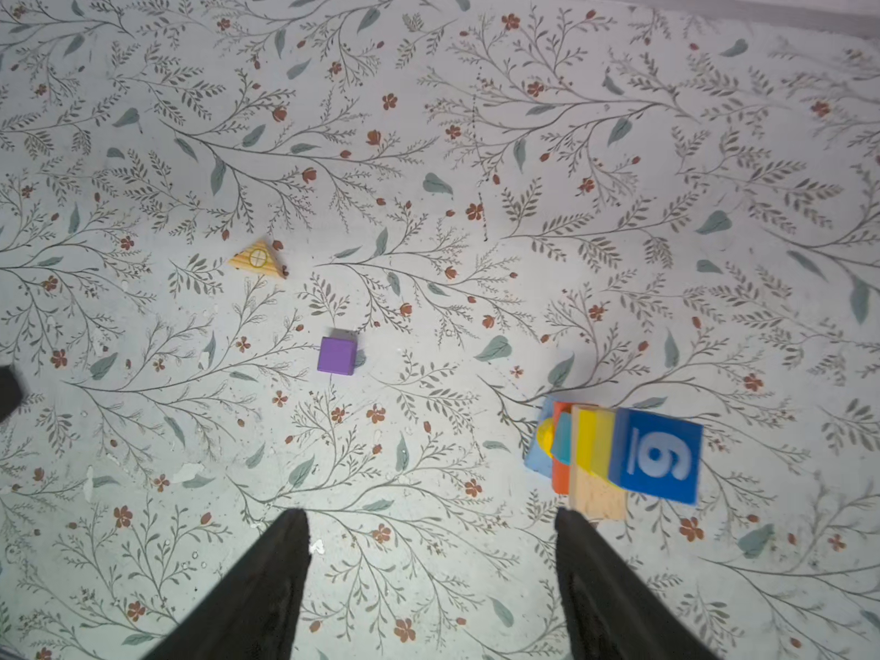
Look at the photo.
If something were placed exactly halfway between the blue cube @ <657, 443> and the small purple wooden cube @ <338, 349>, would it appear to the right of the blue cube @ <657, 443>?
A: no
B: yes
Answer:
A
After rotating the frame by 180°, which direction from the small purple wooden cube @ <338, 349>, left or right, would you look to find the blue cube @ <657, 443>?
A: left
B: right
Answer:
A
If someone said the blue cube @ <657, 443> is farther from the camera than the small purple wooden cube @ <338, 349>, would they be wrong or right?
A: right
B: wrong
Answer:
B
